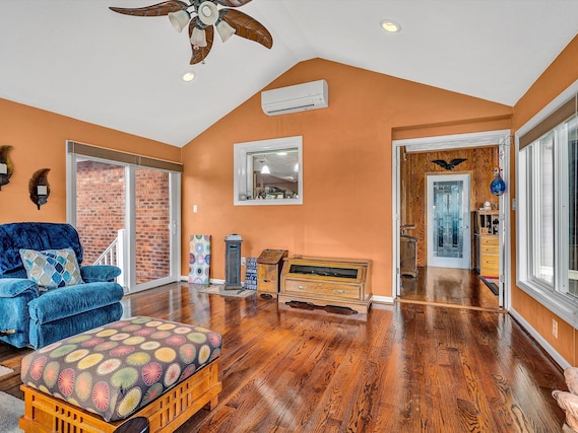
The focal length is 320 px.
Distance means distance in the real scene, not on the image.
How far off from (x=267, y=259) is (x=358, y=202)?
1479 millimetres

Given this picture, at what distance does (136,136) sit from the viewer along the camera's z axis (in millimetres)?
4655

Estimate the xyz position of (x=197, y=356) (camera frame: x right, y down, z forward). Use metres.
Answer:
(-0.50, 0.76, 1.71)

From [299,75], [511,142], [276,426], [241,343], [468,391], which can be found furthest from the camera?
[299,75]

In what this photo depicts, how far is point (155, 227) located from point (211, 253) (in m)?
1.01

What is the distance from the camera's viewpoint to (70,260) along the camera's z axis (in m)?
3.08

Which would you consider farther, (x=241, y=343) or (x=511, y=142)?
(x=511, y=142)

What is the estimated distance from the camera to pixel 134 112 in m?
4.17

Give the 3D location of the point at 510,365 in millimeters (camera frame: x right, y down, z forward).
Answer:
(1666, 1127, 2476)

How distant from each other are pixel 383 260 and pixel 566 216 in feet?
6.35

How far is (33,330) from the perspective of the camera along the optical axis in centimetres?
246

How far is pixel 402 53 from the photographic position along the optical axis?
130 inches

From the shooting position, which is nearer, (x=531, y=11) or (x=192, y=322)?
(x=531, y=11)

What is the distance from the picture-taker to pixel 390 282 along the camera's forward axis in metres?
4.16

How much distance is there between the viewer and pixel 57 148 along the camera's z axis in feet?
12.0

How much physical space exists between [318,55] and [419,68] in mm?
1486

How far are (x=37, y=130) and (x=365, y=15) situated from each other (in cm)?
365

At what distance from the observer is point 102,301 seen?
287 centimetres

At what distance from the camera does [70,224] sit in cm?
375

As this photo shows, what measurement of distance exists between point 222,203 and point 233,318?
2.22 m

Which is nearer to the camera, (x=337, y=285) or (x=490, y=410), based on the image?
(x=490, y=410)

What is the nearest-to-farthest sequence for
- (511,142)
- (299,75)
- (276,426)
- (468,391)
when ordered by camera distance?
(276,426) → (468,391) → (511,142) → (299,75)

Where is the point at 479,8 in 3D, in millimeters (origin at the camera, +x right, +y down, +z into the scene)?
(1329, -1455, 2281)
